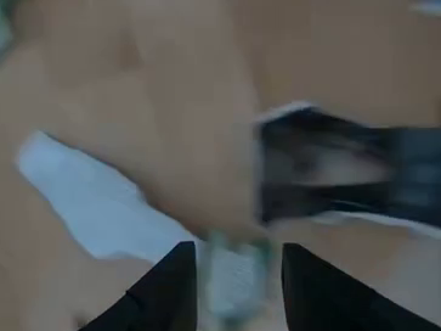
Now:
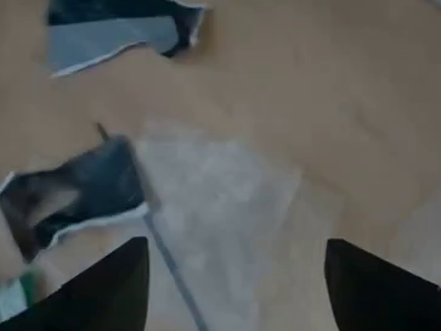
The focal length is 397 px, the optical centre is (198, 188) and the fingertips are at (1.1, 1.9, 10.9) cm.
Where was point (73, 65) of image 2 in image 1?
out of view
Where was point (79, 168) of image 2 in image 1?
[407, 143]
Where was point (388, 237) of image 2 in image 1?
out of view
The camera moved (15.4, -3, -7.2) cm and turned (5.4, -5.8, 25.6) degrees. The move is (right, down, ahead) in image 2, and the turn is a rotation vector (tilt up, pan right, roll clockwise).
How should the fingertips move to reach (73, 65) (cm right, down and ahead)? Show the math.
Same point in image 1: out of view, so can't triangulate
Depth ~ 22.6 cm
Right of the camera = (x - centre x) * depth / focal length = (73 - 198) * 22.6 / 397 = -7.1 cm
Down from the camera = (y - centre y) * depth / focal length = (65 - 188) * 22.6 / 397 = -7.0 cm
From the fingertips = (right, down, depth) - fingertips = (-7.1, -7.0, 22.6) - (1.1, 1.9, 10.9) = (-8.2, -8.9, 11.7) cm
Is that point where the fingertips would close? no
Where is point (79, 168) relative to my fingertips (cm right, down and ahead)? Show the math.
Same point in image 1: (407, 143)
Lens distortion: small
Without the rotation = (407, 143) rotated by (-5.4, 5.8, -25.6) degrees = (422, 80)
Disparity in x = 422 - 79 = 343 px
Pixels from centre = 422 - 198 = 224 px
Depth = (focal length * move right - pixels from centre * move ahead) / disparity = (397 * 15.4 - 224 * (-7.2)) / 343 = (6113.8 - (-1612.8)) / 343 = 7726.6 / 343 = 22.5 cm
Right of the camera = (x - centre x) * depth / focal length = (79 - 198) * 22.5 / 397 = -6.7 cm
Down from the camera = (y - centre y) * depth / focal length = (168 - 188) * 22.5 / 397 = -1.1 cm
From the fingertips = (right, down, depth) - fingertips = (-6.7, -1.1, 22.5) - (1.1, 1.9, 10.9) = (-7.8, -3.0, 11.6) cm
Is that point where the fingertips would close? no
